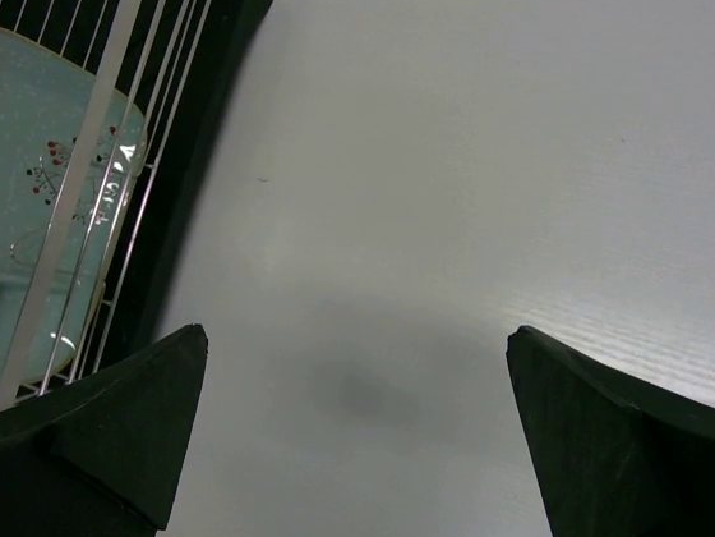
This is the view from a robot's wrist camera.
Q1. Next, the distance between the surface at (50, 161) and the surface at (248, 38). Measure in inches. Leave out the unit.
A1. 7

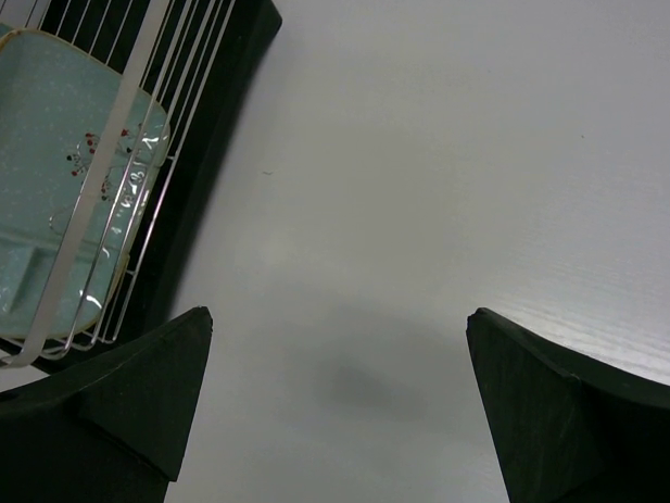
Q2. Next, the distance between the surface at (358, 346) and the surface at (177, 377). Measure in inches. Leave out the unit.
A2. 10

